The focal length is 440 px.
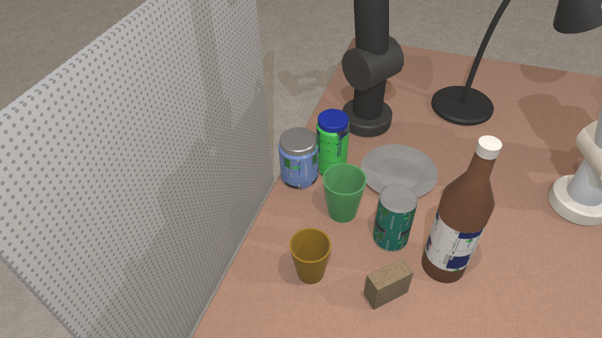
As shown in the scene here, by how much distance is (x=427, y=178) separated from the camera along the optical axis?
934 mm

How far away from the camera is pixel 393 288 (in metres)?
0.717

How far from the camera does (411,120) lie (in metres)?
1.085

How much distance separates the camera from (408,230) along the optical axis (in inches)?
30.84

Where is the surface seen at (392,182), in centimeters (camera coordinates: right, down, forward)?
(19.5, 2.8, 93.8)

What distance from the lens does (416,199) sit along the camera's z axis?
75.2cm

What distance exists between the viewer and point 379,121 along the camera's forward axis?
3.379 ft

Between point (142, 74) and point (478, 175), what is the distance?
725 millimetres

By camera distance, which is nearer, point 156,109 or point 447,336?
point 447,336

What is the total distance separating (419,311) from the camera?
2.419ft

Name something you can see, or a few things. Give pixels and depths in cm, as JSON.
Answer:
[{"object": "jar", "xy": [298, 157], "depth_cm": 86.5}, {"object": "box", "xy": [388, 283], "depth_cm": 70.1}, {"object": "bottle", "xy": [461, 216], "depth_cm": 64.3}, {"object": "can", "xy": [394, 216], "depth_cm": 74.5}]

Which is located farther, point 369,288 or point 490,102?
point 490,102

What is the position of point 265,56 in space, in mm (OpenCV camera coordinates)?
(-223, -712, 2775)

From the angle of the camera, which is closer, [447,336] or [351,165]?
[447,336]

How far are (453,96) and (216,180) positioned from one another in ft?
2.546

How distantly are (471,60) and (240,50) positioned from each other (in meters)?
0.698

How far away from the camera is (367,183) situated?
0.921 meters

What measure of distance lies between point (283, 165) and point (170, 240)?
527mm
